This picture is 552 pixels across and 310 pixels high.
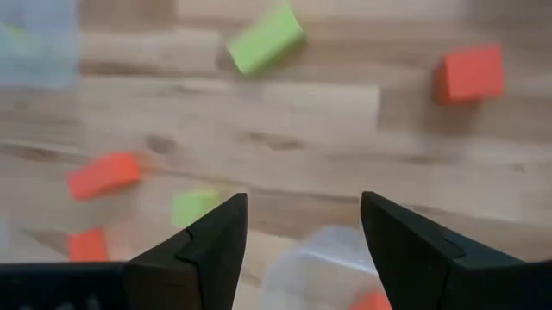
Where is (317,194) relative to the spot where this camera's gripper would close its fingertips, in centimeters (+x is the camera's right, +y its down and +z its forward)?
(2.0, 1.4, 12.6)

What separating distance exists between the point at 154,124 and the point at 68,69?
0.441 ft

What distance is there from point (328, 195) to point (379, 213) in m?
0.144

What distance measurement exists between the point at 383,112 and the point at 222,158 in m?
0.145

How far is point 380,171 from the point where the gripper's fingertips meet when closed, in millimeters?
129

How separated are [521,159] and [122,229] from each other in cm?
36.4

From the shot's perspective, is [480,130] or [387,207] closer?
[387,207]

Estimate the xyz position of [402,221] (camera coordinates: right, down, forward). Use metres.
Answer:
(0.034, 0.019, 0.079)

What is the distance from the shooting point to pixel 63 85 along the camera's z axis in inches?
12.50

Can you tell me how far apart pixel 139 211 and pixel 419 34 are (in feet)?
1.005

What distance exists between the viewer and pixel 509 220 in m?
0.196

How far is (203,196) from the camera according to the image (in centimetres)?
24.0

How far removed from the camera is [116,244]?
306 mm

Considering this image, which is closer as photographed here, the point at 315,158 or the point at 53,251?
the point at 315,158

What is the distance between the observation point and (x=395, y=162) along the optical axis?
0.216 metres

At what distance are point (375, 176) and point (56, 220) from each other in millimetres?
368

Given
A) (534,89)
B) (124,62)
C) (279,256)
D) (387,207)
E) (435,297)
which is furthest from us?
(124,62)

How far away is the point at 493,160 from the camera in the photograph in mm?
197

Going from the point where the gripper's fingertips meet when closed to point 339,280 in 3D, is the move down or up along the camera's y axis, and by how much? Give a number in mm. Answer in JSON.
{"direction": "down", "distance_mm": 86}

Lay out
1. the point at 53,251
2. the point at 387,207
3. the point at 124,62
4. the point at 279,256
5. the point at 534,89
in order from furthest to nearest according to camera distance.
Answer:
1. the point at 53,251
2. the point at 124,62
3. the point at 279,256
4. the point at 534,89
5. the point at 387,207

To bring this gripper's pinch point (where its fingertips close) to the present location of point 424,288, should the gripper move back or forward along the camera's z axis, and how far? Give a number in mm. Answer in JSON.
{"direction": "back", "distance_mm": 41}

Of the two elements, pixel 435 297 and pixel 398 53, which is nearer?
pixel 435 297

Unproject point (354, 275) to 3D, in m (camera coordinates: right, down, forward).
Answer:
(0.059, 0.100, 0.230)

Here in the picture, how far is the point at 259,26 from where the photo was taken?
0.752ft

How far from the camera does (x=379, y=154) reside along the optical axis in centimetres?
21.9

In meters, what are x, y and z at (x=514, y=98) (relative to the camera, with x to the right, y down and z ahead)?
(0.160, -0.039, 0.191)

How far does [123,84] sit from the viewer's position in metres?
0.291
